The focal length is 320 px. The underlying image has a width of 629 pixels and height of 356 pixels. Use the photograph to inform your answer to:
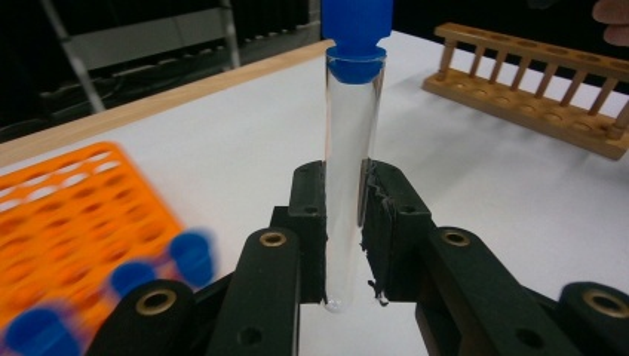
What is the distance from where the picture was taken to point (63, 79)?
1.702 m

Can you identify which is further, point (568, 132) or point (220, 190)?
point (568, 132)

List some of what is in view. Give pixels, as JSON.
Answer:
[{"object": "clear test tube", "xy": [353, 171]}, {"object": "wooden rack", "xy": [534, 82]}]

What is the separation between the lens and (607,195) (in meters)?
0.304

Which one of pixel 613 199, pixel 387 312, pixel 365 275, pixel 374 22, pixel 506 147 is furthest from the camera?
pixel 506 147

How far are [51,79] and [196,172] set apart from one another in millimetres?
1875

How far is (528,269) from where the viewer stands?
0.242 meters

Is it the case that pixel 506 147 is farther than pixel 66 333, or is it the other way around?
pixel 506 147

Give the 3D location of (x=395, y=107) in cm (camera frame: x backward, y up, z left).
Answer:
(-42.8, 9.5, -10.7)

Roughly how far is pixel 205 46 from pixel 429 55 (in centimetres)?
198.1

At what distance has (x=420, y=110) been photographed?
1.381 feet

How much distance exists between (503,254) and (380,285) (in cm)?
21.6

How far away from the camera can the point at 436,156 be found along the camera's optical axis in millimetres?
346

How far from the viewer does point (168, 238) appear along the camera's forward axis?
205 millimetres

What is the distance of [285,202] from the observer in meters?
0.294

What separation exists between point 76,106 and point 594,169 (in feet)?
6.850

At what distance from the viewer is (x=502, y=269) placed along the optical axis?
0.062 m

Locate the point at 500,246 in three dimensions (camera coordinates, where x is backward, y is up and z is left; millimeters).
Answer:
(-258, -55, -150)
